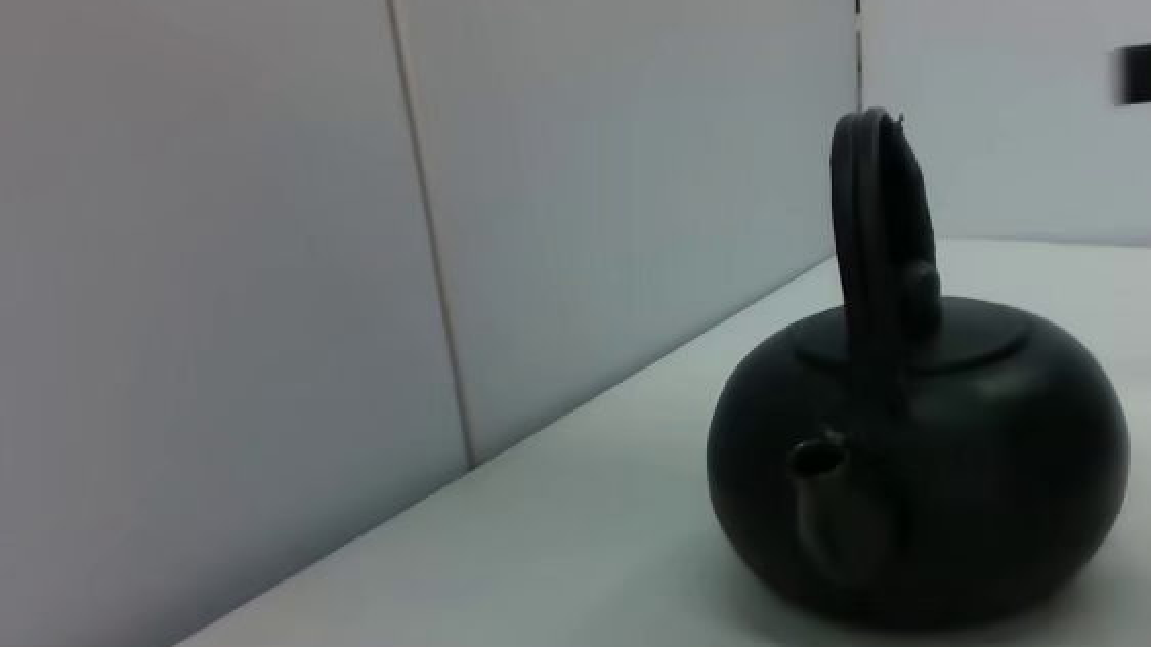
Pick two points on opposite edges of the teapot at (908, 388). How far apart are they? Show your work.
Physical size: about 11.4 cm
Edge pixels: (727, 539), (1008, 306)
Apparent size = sqrt((1008 - 727)^2 + (539 - 306)^2) = 365 px
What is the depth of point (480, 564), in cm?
47.4
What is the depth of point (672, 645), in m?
0.407
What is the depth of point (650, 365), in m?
0.666
